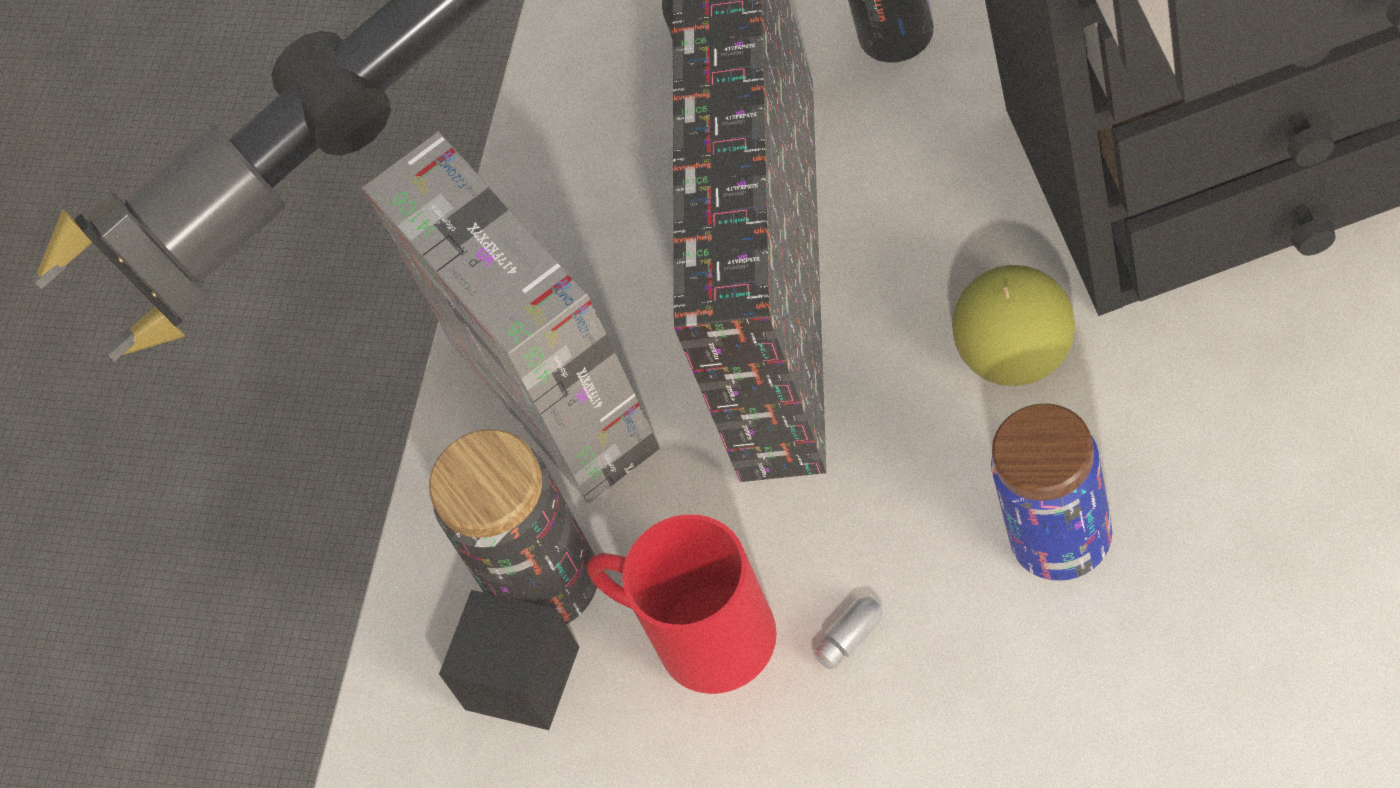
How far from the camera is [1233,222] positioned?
1717mm

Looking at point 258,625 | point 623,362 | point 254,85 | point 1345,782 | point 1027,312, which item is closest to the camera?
point 1345,782

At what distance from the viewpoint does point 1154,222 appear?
5.563 feet

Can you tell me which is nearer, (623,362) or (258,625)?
(623,362)

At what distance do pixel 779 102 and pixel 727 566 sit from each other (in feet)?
0.96

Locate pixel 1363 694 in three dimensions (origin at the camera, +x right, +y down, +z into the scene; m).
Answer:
(0.391, 0.177, 1.627)

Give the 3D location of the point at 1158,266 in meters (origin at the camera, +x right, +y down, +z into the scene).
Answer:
(0.288, -0.080, 1.734)

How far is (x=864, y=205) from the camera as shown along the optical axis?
1.86 meters

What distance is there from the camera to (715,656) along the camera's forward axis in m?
1.67

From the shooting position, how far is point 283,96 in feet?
5.89

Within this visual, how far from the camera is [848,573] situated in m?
1.74

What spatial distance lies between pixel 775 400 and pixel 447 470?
20.4 cm

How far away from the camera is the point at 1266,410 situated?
1.73 m

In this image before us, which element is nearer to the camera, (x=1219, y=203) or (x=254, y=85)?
(x=1219, y=203)

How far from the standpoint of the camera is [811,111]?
1.90 meters

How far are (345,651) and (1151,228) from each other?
1.05 m

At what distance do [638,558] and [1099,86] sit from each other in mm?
393
